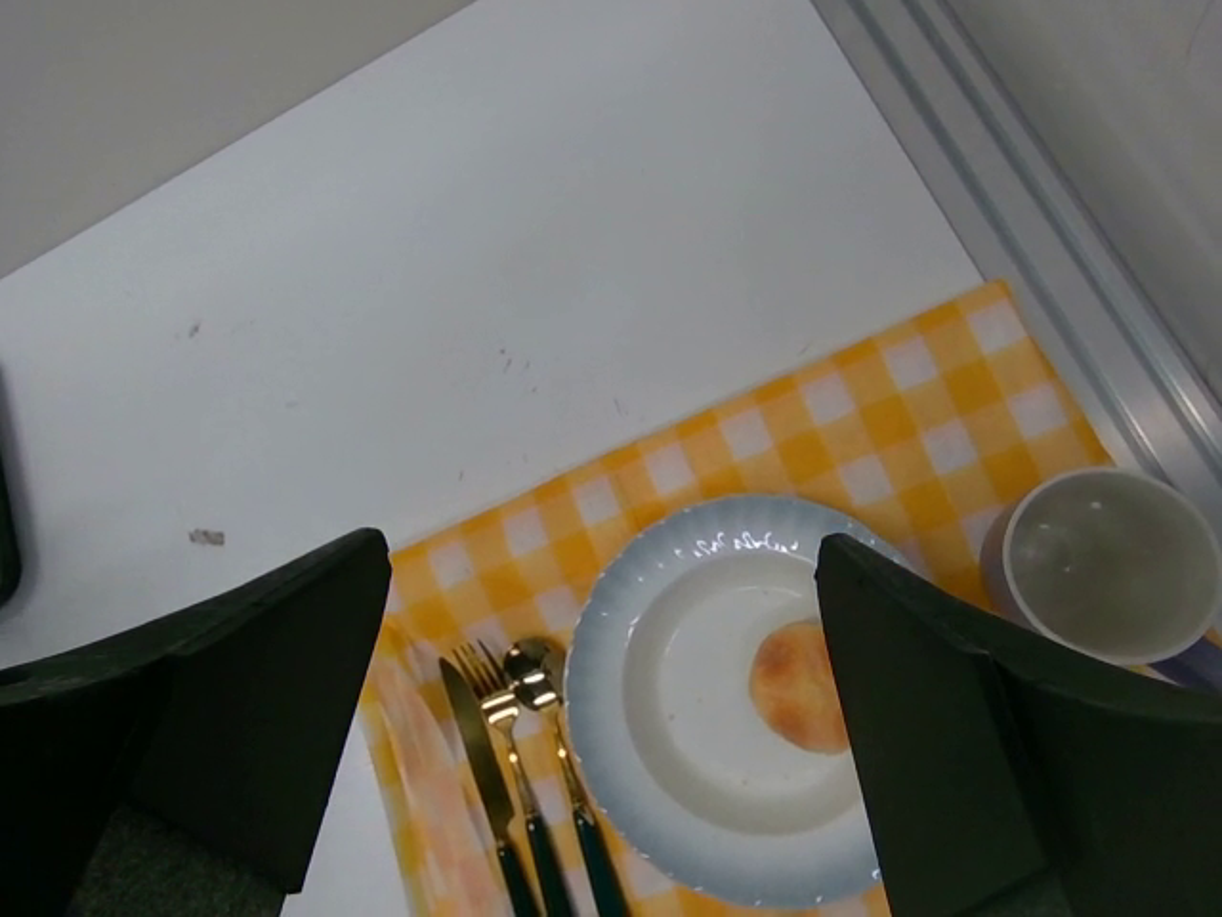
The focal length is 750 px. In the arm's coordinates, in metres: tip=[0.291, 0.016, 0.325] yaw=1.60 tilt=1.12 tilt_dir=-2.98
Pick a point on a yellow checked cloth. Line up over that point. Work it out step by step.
Yellow checked cloth: at (923, 428)
Spot straight below the gripper: (764, 603)
Error right in the picture ≈ 0.094 m
Error up in the picture ≈ 0.096 m
Picture right, in the arm's axes = (cos(yaw), sin(yaw)) = (cos(1.60), sin(1.60)) = (-0.029, 1.000)
Picture up, in the arm's axes = (-sin(yaw), cos(yaw)) = (-1.000, -0.029)
Move = error right · picture right + error up · picture up = 0.094 · (-0.029, 1.000) + 0.096 · (-1.000, -0.029) = (-0.099, 0.091) m
Target = tip + move = (0.291, 0.016) + (-0.099, 0.091) = (0.192, 0.107) m
Length of the move = √((-0.099)² + 0.091²) = 0.134 m
Lined up to begin with (within 0.02 m)? 0.134 ≥ 0.02, so no
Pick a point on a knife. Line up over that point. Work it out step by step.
Knife: at (493, 793)
Spot straight below the gripper: (764, 603)
Error right in the picture ≈ -0.164 m
Error up in the picture ≈ -0.111 m
Picture right, in the arm's axes = (cos(yaw), sin(yaw)) = (cos(1.60), sin(1.60)) = (-0.029, 1.000)
Picture up, in the arm's axes = (-sin(yaw), cos(yaw)) = (-1.000, -0.029)
Move = error right · picture right + error up · picture up = -0.164 · (-0.029, 1.000) + (-0.111) · (-1.000, -0.029) = (0.116, -0.161) m
Target = tip + move = (0.291, 0.016) + (0.116, -0.161) = (0.407, -0.145) m
Length of the move = √(0.116² + (-0.161)²) = 0.198 m
Lined up to begin with (within 0.02 m)? 0.198 ≥ 0.02, so no
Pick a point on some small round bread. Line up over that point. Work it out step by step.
Small round bread: at (795, 698)
Spot straight below the gripper: (764, 603)
Error right in the picture ≈ 0.018 m
Error up in the picture ≈ -0.050 m
Picture right, in the arm's axes = (cos(yaw), sin(yaw)) = (cos(1.60), sin(1.60)) = (-0.029, 1.000)
Picture up, in the arm's axes = (-sin(yaw), cos(yaw)) = (-1.000, -0.029)
Move = error right · picture right + error up · picture up = 0.018 · (-0.029, 1.000) + (-0.050) · (-1.000, -0.029) = (0.049, 0.019) m
Target = tip + move = (0.291, 0.016) + (0.049, 0.019) = (0.340, 0.035) m
Length of the move = √(0.049² + 0.019²) = 0.053 m
Lined up to begin with (within 0.02 m)? 0.053 ≥ 0.02, so no
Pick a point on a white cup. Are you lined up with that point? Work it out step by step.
White cup: at (1104, 562)
Spot straight below the gripper: (764, 603)
Error right in the picture ≈ 0.175 m
Error up in the picture ≈ 0.018 m
Picture right, in the arm's axes = (cos(yaw), sin(yaw)) = (cos(1.60), sin(1.60)) = (-0.029, 1.000)
Picture up, in the arm's axes = (-sin(yaw), cos(yaw)) = (-1.000, -0.029)
Move = error right · picture right + error up · picture up = 0.175 · (-0.029, 1.000) + 0.018 · (-1.000, -0.029) = (-0.023, 0.174) m
Target = tip + move = (0.291, 0.016) + (-0.023, 0.174) = (0.268, 0.190) m
Length of the move = √((-0.023)² + 0.174²) = 0.176 m
Lined up (within 0.02 m)? 0.176 ≥ 0.02, so no
